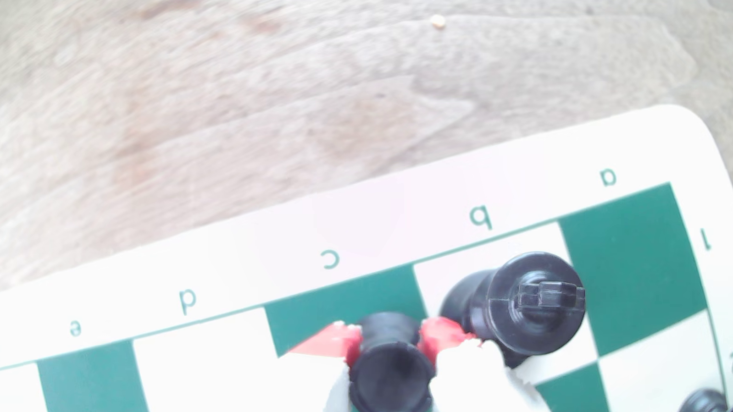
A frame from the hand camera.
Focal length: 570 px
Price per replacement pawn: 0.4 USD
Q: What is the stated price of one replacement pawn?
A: 0.4 USD
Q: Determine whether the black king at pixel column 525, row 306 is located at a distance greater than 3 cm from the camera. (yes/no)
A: Yes.
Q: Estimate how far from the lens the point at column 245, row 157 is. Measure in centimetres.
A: About 14.8 cm.
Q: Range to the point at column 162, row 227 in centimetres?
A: About 14.4 cm.
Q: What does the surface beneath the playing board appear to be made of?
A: It appears to be made of wood, or of a material with a wood-grain finish.
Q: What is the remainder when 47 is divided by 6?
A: The remainder is 5
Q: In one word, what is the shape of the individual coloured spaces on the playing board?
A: Square
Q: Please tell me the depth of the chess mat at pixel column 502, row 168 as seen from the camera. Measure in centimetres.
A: About 14.3 cm.
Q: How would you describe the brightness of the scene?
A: Bright and evenly lit
